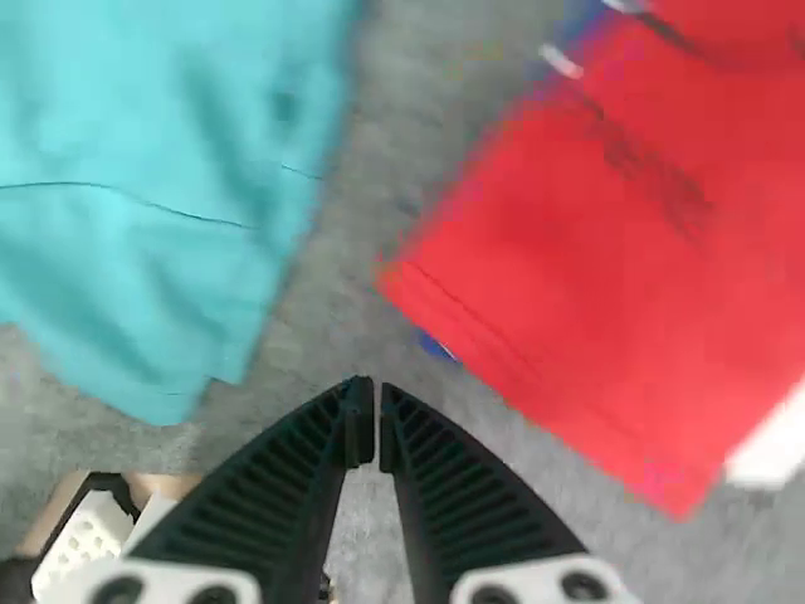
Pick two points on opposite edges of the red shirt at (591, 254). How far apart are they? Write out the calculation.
Physical span: about 13.5 cm
Opposite edges: (591, 32), (591, 459)
Apparent span = 459 - 32 = 427 px
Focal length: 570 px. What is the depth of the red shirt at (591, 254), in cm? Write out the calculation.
Depth = focal length * physical span / apparent span = 570 * 13.5 / 427 = 18.0 cm
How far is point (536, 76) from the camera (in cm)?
21.1
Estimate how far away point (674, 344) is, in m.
0.182
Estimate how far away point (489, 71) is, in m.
0.210
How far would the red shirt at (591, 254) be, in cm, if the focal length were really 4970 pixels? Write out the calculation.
Depth = focal length * physical span / apparent span = 4970 * 13.5 / 427 = 157.1 cm
